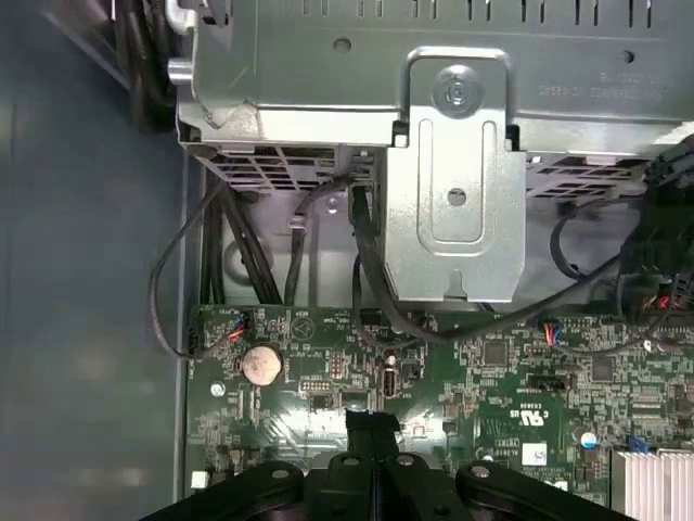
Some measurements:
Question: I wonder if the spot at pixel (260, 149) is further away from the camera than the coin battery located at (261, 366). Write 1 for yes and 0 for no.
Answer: 0

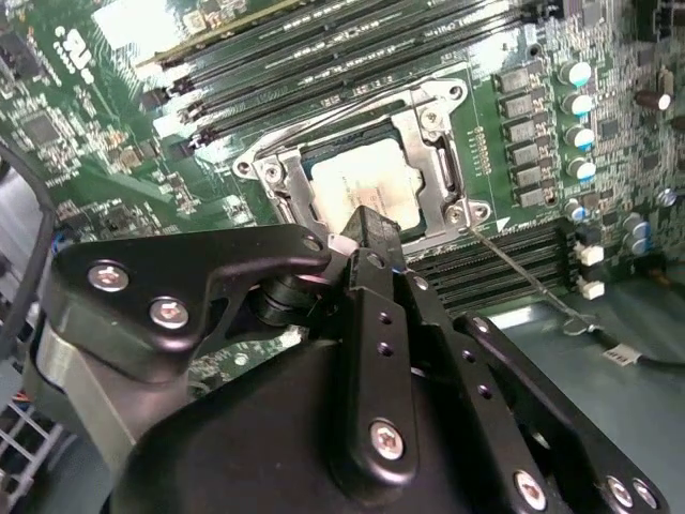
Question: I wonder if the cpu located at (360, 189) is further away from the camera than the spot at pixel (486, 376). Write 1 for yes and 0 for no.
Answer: 1

